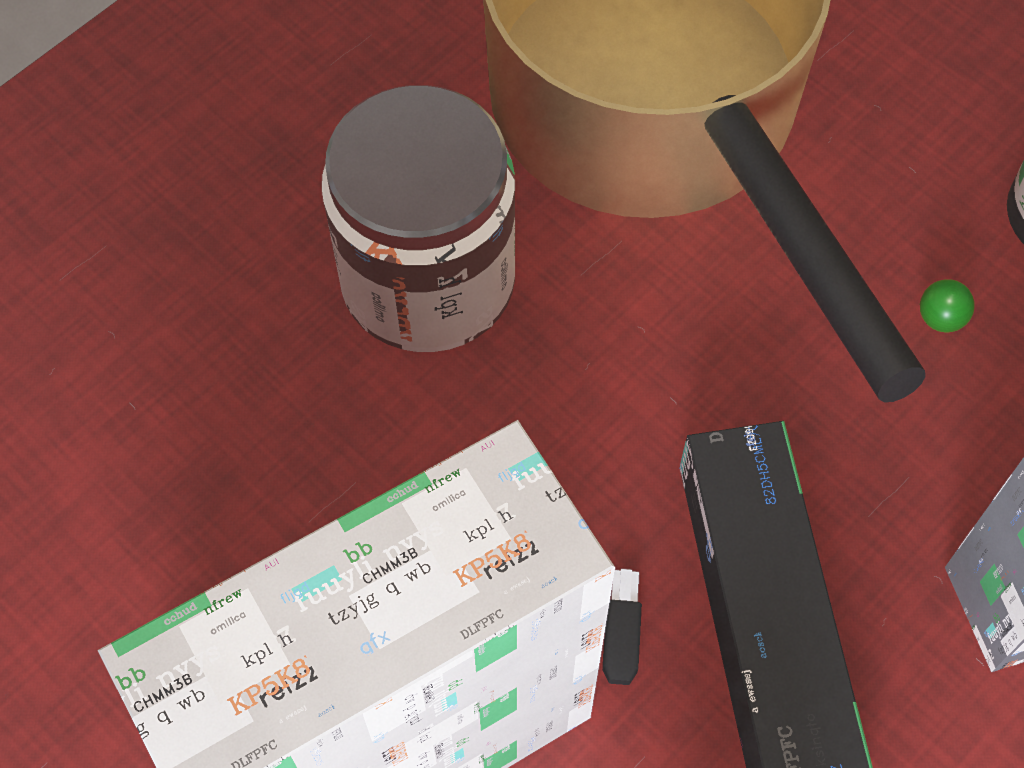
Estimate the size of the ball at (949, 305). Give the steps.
Physical size ≈ 2.5 cm
Edges: (920, 305), (974, 305)
Size in the image = 974 - 920 = 54 px
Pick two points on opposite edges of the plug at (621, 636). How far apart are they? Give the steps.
Physical size ≈ 5.3 cm
Edges: (619, 684), (625, 569)
Size in the image = √((625 - 619)² + (684 - 569)²) = 115 px
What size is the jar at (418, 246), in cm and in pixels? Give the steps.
Physical size ≈ 13.1 cm
Edges: (418, 85), (418, 351)
Size in the image = 351 - 85 = 266 px
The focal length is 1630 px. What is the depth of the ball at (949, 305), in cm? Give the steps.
Depth = focal length · physical size / size in the image = 1630 · 2.5 / 54 = 75.5 cm
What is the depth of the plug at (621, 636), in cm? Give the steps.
Depth = focal length · physical size / size in the image = 1630 · 5.3 / 115 = 75.1 cm
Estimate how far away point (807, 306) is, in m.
0.815
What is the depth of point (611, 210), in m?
0.836
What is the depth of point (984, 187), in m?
0.845
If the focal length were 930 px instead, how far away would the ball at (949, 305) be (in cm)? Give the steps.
Depth = focal length · physical size / size in the image = 930 · 2.5 / 54 = 43.1 cm
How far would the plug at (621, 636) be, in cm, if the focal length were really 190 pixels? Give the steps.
Depth = focal length · physical size / size in the image = 190 · 5.3 / 115 = 8.8 cm
